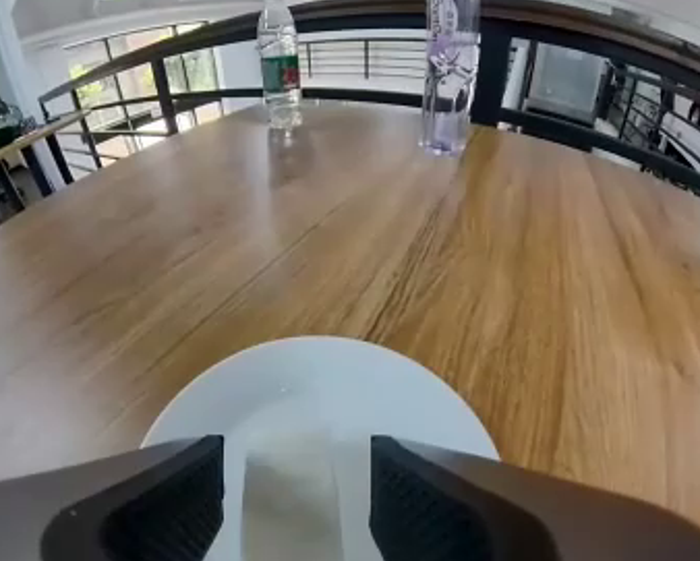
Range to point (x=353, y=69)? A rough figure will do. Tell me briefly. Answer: Close to 505 cm.
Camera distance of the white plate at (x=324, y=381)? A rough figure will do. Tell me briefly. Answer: 13 cm.
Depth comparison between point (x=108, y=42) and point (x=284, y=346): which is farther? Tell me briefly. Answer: Point (x=108, y=42), I'd say.
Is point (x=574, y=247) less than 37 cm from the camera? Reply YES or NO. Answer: YES.
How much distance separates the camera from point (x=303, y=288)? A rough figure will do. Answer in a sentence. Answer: The camera is 19 cm from point (x=303, y=288).
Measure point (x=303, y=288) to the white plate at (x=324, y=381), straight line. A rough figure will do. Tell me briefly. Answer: Estimated: 7 cm.
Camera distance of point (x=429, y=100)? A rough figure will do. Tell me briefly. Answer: Roughly 36 cm from the viewpoint.
